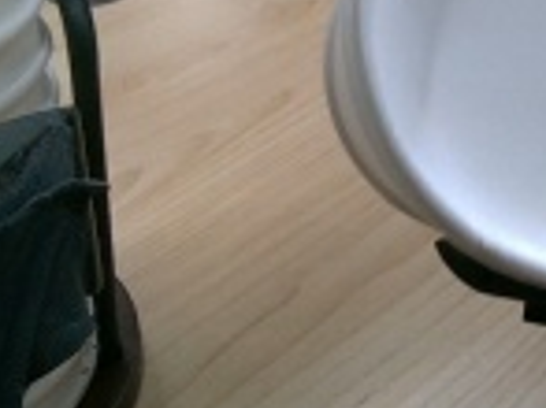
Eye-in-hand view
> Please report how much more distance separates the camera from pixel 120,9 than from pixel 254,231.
5.8 in
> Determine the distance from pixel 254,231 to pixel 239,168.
1.6 in
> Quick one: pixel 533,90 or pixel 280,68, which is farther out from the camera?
pixel 280,68
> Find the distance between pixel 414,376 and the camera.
10.0 in
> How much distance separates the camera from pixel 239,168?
13.4 in
